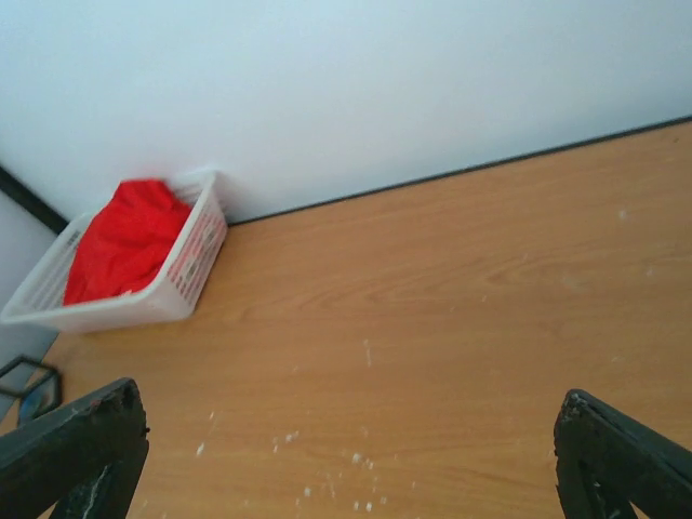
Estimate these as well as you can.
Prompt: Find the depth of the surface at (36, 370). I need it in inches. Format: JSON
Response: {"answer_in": 27.7}

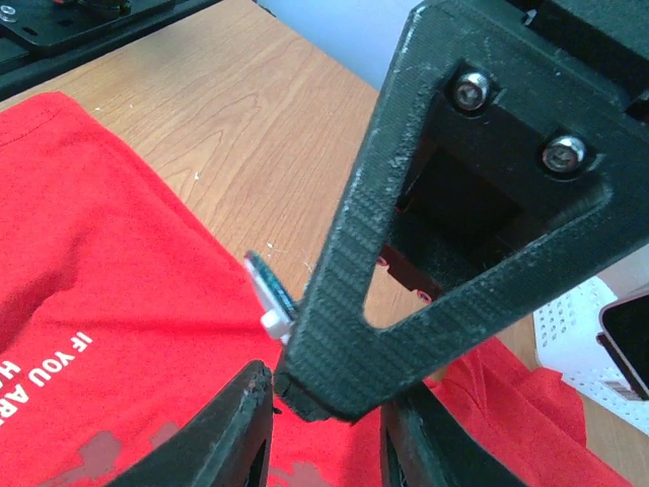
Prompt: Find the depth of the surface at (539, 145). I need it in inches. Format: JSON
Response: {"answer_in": 3.0}

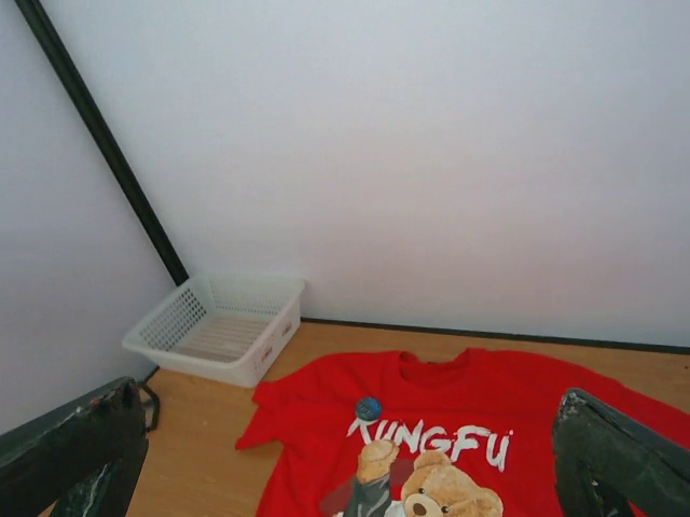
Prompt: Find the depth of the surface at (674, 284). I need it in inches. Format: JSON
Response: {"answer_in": 24.2}

